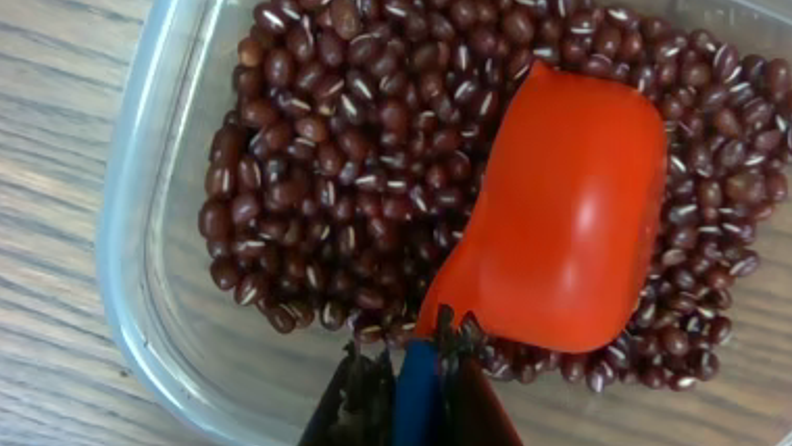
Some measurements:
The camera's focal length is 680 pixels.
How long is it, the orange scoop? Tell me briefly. Looks like 2.2 inches.
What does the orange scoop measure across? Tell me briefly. Close to 1.5 inches.
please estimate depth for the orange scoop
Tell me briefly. Somewhere near 5.1 inches.
